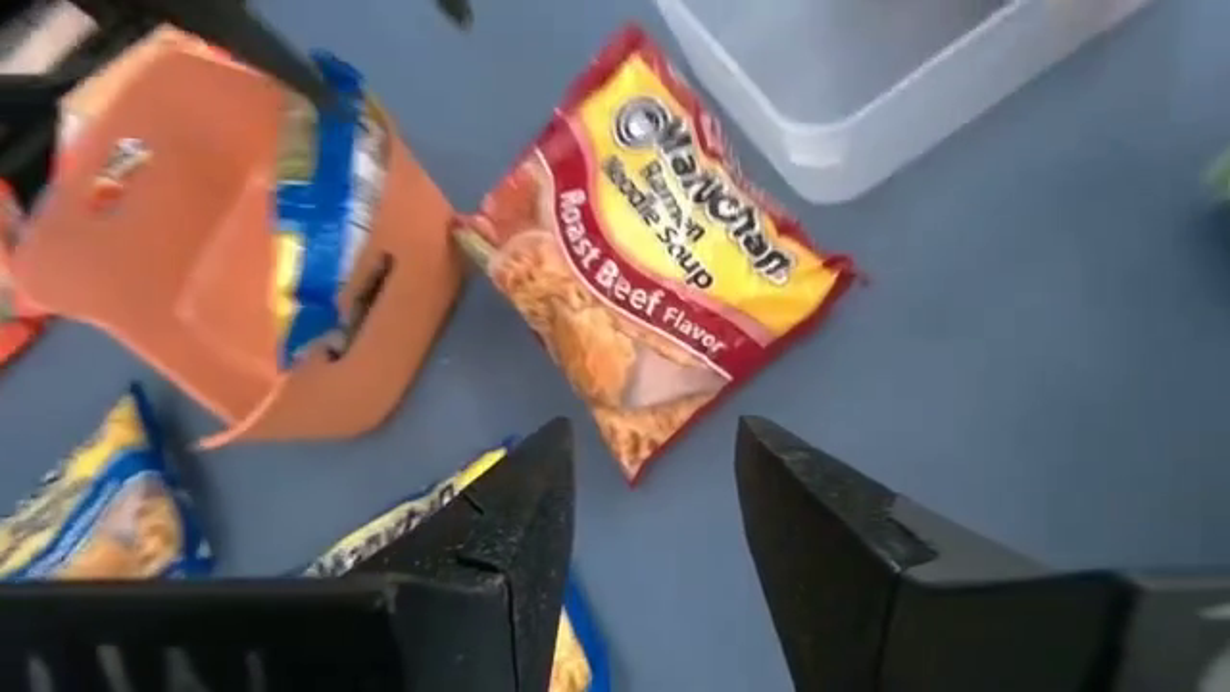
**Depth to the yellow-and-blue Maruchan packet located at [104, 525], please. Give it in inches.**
Around 11.7 in.

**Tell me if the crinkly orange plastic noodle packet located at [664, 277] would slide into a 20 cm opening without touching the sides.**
Yep

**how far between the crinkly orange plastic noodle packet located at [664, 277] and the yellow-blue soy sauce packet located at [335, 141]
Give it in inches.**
Close to 4.9 in.

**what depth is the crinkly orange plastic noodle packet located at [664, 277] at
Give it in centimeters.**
The crinkly orange plastic noodle packet located at [664, 277] sits about 21.6 cm away.

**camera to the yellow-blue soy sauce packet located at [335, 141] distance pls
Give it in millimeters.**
Depth: 218 mm.

